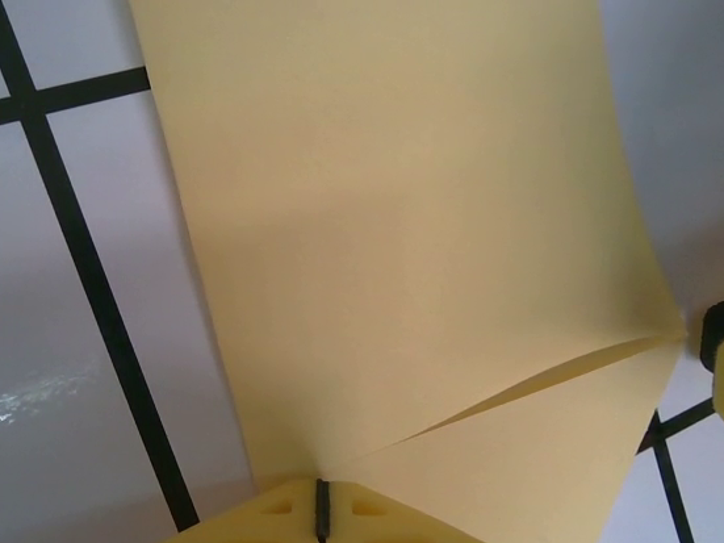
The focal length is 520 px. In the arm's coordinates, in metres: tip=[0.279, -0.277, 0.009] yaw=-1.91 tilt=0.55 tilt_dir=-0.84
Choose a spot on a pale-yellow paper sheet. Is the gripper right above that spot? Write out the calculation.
Pale-yellow paper sheet: pixel (447, 325)
Going straight down, the gripper lands at: (319, 503)
Error right in the picture ≈ 0.026 m
Error up in the picture ≈ 0.032 m
Picture right, in the arm's axes = (cos(yaw), sin(yaw)) = (cos(-1.91), sin(-1.91)) = (-0.333, -0.943)
Picture up, in the arm's axes = (-sin(yaw), cos(yaw)) = (0.943, -0.333)
Move = error right * picture right + error up * picture up = 0.026 * (-0.333, -0.943) + 0.032 * (0.943, -0.333) = (0.022, -0.035) m
Goal = tip + move = (0.279, -0.277) + (0.022, -0.035) = (0.301, -0.312) m
Length of the move = sqrt(0.022^2 + (-0.035)^2) = 0.041 m
Lined up (within 0.02 m)? 0.041 >= 0.02, so no
